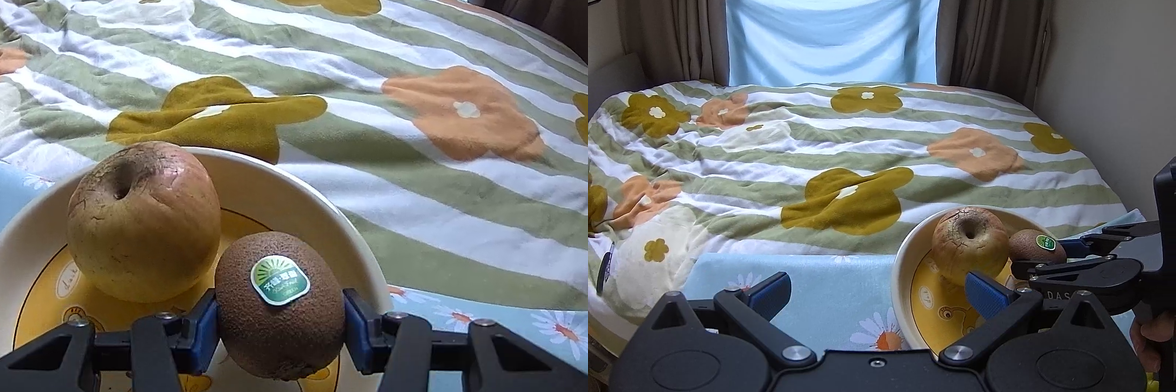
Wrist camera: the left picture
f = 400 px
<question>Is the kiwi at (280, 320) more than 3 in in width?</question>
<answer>no</answer>
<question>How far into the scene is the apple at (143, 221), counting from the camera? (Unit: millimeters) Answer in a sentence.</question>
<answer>Relative to the camera, the apple at (143, 221) sits at a depth of 148 mm.</answer>
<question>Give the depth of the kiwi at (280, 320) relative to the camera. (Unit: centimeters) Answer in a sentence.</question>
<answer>From where the picture was taken, the kiwi at (280, 320) is about 11.6 cm away.</answer>
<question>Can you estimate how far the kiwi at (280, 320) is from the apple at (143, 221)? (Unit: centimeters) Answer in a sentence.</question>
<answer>The straight-line distance between the apple at (143, 221) and the kiwi at (280, 320) is 6.7 cm.</answer>
